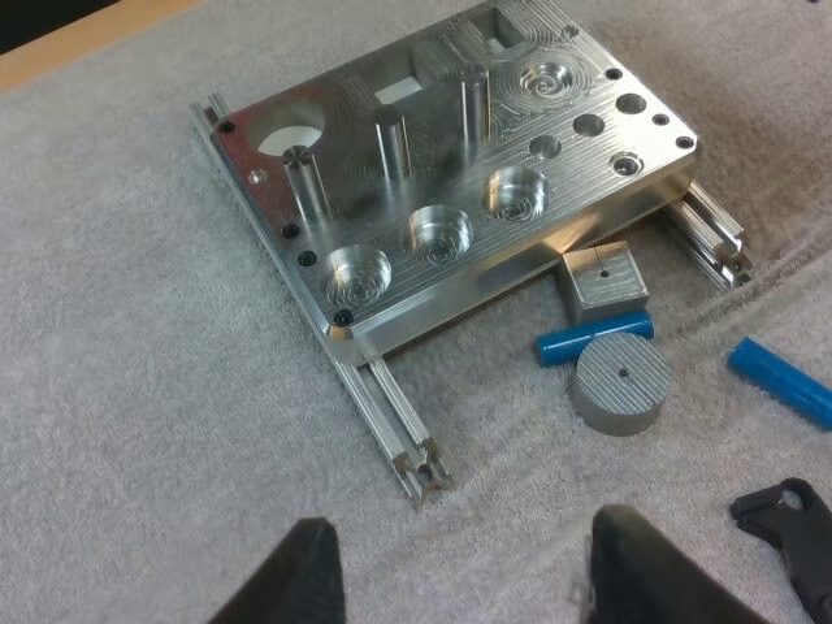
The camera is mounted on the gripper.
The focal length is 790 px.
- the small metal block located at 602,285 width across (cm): 4.6
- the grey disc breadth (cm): 4.8
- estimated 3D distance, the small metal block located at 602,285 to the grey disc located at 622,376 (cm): 5.8
